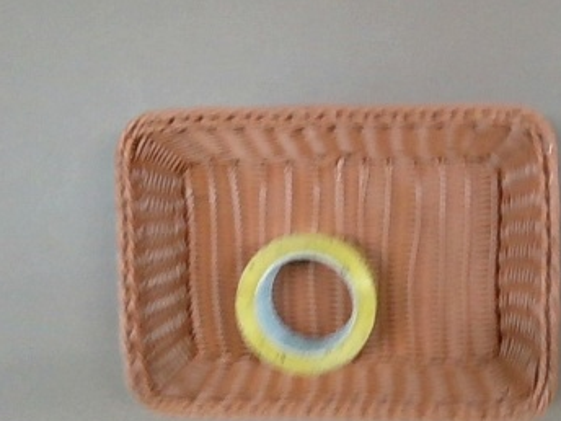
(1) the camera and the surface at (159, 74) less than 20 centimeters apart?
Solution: nope
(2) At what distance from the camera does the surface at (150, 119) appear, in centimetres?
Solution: around 52.1 centimeters
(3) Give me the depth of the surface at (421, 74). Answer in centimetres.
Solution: around 53.6 centimeters
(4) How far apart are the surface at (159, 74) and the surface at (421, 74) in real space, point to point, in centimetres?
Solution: around 23.2 centimeters
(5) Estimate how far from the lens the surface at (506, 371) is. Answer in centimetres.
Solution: around 49.3 centimeters
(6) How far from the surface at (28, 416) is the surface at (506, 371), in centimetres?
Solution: around 44.1 centimeters
